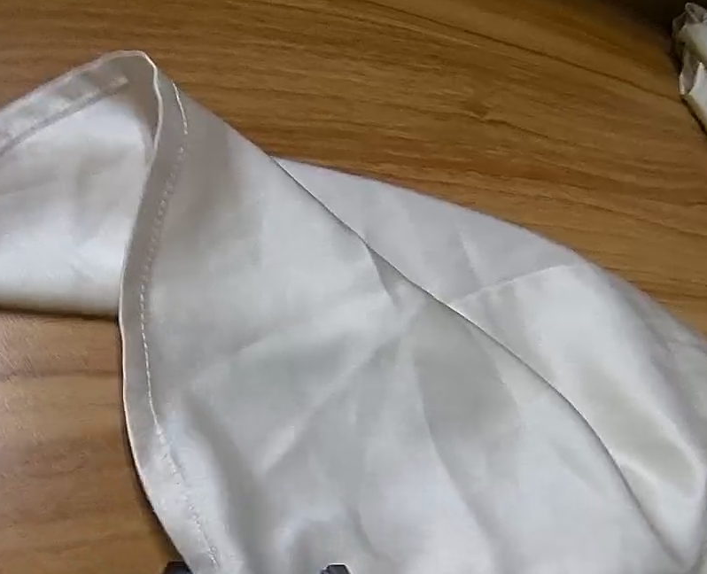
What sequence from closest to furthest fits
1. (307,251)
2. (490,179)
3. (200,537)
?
(200,537) < (307,251) < (490,179)

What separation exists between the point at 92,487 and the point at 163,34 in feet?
0.484

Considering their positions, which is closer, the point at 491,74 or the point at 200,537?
the point at 200,537

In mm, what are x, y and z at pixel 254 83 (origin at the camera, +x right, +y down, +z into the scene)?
(-32, -70, 217)

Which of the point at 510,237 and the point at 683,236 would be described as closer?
the point at 510,237

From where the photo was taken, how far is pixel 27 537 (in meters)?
0.130

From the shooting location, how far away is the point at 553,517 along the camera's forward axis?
0.629ft

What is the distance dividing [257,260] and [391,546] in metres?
0.086

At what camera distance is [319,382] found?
0.182m

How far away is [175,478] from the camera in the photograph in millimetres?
149

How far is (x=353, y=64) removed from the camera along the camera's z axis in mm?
247

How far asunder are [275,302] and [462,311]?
0.069 metres

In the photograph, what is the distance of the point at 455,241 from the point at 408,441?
78 mm

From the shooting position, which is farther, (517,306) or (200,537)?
(517,306)

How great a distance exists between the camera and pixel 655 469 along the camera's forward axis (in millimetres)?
221

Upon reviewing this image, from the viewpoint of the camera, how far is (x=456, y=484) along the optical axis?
0.186 m

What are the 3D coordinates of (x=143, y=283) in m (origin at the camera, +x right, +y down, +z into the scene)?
(-0.054, -0.002, 0.165)

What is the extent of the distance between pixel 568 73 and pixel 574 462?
0.738 feet

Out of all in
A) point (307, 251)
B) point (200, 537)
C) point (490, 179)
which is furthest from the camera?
point (490, 179)

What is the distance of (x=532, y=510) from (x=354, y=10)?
0.204 metres

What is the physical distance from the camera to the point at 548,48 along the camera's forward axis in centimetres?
33.8

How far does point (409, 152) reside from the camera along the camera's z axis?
24.3 cm

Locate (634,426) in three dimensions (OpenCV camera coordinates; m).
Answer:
(0.106, 0.047, 0.227)
